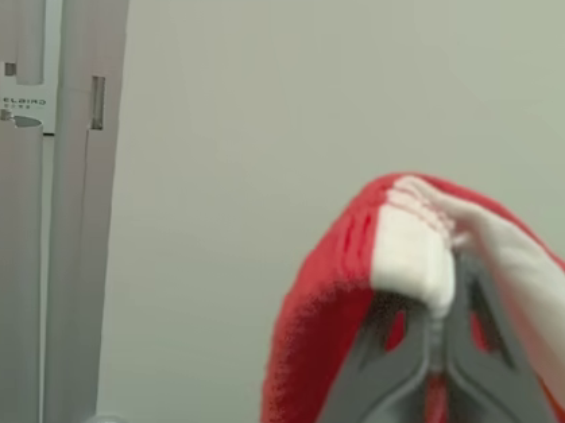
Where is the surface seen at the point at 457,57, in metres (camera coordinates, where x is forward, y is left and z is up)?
(0.553, -0.150, 0.133)

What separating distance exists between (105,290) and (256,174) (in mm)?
137

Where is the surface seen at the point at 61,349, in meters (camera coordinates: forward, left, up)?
(0.506, 0.155, -0.100)

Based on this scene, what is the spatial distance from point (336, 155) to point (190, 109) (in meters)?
0.124

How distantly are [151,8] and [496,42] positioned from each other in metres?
0.293

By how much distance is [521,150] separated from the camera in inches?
24.54

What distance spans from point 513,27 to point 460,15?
0.203ft

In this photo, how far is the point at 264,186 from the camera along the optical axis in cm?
52.5

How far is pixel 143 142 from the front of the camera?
1.560ft

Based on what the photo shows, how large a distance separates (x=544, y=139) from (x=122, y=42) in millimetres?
405

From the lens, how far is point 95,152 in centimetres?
46.5

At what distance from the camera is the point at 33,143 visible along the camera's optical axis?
450mm

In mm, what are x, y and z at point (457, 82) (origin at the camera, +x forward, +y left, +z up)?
(563, -152, 113)

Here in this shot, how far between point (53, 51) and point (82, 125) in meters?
0.048

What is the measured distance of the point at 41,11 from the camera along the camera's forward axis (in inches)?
16.71

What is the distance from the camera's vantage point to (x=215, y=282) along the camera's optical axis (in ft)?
1.762

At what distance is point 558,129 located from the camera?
2.083 ft

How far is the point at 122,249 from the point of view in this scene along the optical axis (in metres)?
0.496
